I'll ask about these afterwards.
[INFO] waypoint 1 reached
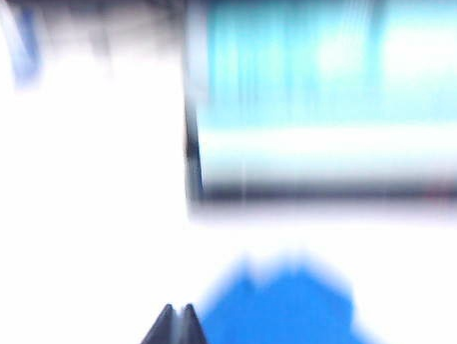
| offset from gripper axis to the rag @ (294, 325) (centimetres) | right: 6.8 / down: 25.8 |
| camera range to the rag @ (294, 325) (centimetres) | 38.5 |
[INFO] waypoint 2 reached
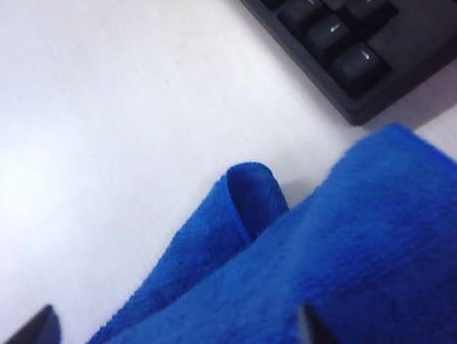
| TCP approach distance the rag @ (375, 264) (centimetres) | 2.5 |
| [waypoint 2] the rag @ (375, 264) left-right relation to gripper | right |
